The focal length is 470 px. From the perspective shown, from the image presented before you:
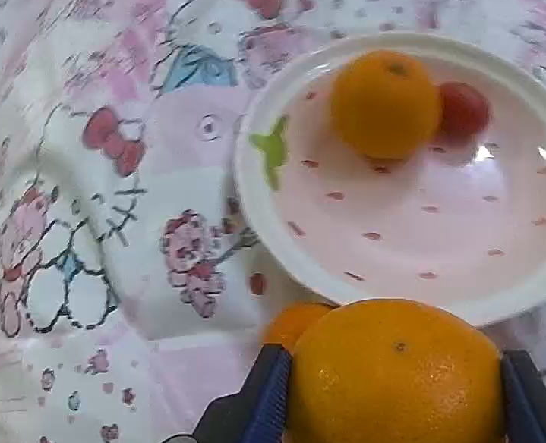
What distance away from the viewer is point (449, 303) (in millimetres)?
201

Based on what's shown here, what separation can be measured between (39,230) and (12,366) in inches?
2.93

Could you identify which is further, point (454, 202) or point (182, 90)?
point (182, 90)

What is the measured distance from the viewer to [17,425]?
19.3 centimetres

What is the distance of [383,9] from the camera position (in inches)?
11.88

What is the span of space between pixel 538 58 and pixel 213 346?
0.280m

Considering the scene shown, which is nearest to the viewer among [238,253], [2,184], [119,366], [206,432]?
[206,432]

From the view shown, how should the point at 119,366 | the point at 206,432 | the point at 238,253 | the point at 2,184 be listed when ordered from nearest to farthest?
1. the point at 206,432
2. the point at 119,366
3. the point at 238,253
4. the point at 2,184

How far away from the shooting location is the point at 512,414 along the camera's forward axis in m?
0.091

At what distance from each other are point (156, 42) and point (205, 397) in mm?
234

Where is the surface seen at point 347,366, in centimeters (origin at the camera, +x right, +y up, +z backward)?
(1.6, -3.4, -10.4)

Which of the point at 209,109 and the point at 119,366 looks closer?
the point at 119,366

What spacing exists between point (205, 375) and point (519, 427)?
5.92 inches

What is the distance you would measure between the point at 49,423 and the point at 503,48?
0.358m

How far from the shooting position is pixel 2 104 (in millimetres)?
304

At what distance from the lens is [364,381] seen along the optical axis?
0.329 feet

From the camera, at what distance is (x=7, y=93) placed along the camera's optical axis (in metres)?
0.306

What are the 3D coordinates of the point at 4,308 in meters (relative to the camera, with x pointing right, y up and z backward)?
(-0.149, -0.043, -0.221)

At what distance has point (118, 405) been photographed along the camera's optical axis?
0.640 ft

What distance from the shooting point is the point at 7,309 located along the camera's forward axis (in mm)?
220

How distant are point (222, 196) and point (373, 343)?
0.506 feet

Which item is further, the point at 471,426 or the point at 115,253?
the point at 115,253

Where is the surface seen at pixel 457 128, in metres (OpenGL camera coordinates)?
(0.106, 0.056, -0.256)
